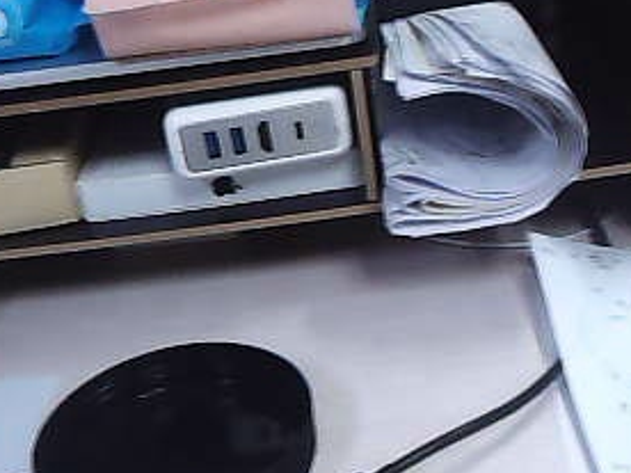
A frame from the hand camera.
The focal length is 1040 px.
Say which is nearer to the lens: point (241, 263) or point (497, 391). Point (497, 391)
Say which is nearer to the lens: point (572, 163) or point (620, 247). Point (572, 163)
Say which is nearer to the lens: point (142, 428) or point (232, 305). Point (142, 428)
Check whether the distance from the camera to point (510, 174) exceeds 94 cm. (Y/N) N
